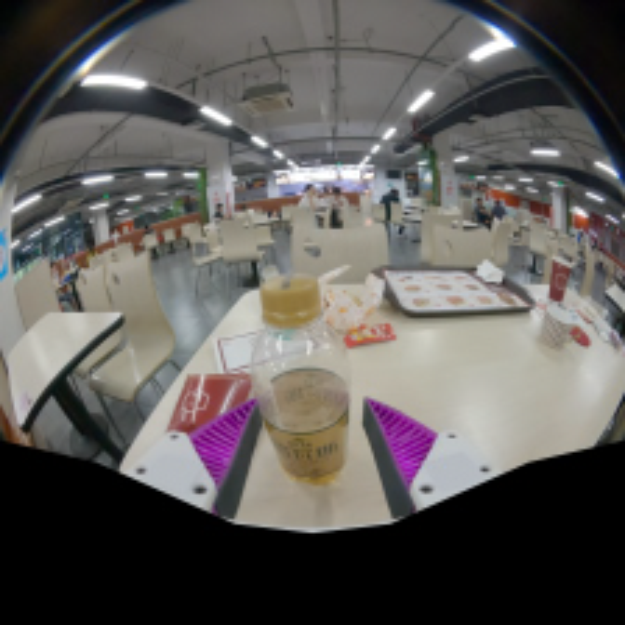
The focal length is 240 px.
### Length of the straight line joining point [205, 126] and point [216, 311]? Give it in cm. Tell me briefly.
About 386.6 cm, straight-line.

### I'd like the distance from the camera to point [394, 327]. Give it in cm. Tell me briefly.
That's 41.7 cm.

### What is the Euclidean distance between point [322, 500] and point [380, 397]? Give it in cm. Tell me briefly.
They're about 14.6 cm apart.

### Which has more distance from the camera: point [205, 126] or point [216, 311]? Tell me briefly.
Point [205, 126].

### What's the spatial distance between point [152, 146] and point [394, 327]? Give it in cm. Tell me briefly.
They're about 687.2 cm apart.

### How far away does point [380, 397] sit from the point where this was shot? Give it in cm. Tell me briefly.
About 27.3 cm.

